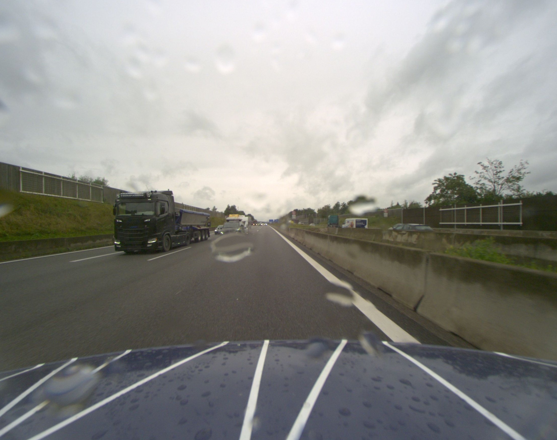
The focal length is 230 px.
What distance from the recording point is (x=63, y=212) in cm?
2024

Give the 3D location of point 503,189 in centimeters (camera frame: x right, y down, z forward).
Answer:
(3990, -541, 4342)

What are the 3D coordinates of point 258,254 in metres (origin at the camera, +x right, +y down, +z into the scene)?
(-1.13, 1.83, 12.16)

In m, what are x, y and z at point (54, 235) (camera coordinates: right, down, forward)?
(-17.72, 1.27, 17.28)

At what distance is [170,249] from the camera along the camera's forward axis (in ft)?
45.9

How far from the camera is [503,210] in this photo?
25.9m

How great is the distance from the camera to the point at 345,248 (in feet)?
25.1

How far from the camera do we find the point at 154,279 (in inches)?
279

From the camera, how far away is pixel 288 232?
27300 millimetres

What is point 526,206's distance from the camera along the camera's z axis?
2380 centimetres

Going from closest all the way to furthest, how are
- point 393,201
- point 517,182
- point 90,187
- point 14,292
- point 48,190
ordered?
point 14,292 < point 48,190 < point 90,187 < point 517,182 < point 393,201

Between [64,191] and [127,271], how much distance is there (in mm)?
24810

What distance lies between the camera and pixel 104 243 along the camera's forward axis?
61.7ft

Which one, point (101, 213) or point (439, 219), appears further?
point (439, 219)

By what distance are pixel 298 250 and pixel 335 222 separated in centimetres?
4997

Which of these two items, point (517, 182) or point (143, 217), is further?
point (517, 182)

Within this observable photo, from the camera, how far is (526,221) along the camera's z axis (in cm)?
2381

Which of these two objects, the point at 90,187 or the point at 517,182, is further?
the point at 517,182

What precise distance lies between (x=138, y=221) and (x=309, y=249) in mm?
9646

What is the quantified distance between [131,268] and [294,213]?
39525 mm

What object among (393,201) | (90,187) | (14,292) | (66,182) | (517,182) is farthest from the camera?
(393,201)

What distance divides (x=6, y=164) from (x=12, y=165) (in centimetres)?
55

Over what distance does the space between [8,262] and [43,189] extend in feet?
50.2
